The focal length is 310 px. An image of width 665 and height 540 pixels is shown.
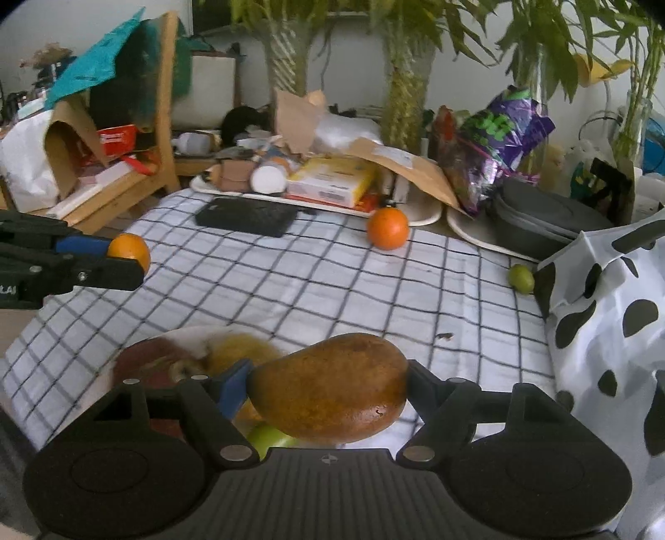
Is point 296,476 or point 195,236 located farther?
point 195,236

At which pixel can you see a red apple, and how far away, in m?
(146, 366), 0.159 m

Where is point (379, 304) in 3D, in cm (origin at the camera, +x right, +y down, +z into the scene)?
(5.0, 1.5, 30.7)

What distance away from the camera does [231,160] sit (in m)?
0.439

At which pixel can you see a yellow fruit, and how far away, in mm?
[243,349], 195 mm

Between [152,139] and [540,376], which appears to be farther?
[152,139]

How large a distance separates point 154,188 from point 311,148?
57.2 cm

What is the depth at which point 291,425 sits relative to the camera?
114mm

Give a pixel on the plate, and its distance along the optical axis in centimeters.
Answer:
[179,332], 23.6 centimeters

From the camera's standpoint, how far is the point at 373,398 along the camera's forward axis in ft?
0.367

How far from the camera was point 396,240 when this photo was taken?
353 millimetres

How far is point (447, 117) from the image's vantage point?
67.5 cm

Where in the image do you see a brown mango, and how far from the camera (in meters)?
(333, 384), 0.114 meters

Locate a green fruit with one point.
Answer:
[270,440]

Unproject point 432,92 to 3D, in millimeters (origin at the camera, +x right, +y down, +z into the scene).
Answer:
(320, -602, 777)

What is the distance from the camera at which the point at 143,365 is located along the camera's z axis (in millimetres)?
159

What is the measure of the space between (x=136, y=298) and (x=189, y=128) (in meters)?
0.828

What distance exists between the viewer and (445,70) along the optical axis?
28.96 inches

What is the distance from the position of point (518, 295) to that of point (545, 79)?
376 mm

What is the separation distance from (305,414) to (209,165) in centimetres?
93.5

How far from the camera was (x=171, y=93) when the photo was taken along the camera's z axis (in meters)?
0.686

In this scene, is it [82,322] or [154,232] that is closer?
[82,322]

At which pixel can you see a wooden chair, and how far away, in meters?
[166, 124], 0.732 meters
